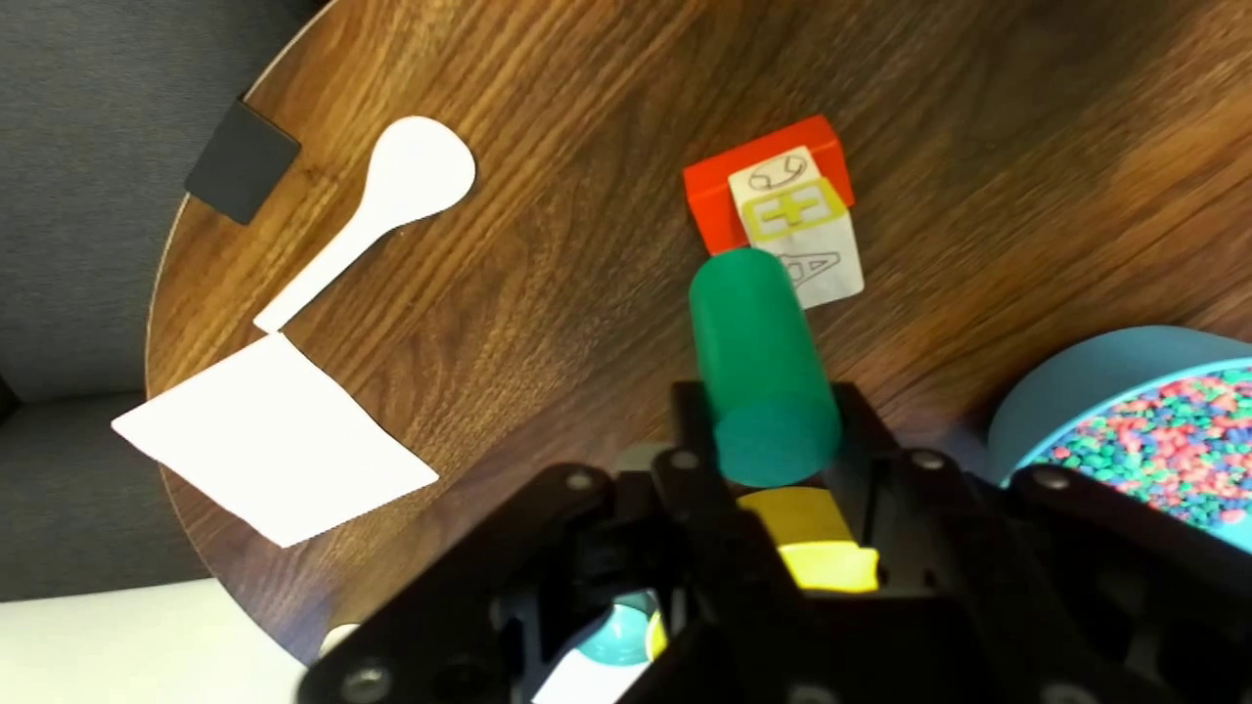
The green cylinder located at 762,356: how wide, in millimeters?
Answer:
27 millimeters.
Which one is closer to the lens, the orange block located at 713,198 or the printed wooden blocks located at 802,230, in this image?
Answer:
The printed wooden blocks.
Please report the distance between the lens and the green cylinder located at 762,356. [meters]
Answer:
0.162 meters.
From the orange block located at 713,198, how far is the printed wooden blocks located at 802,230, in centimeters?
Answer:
6.5 centimeters.
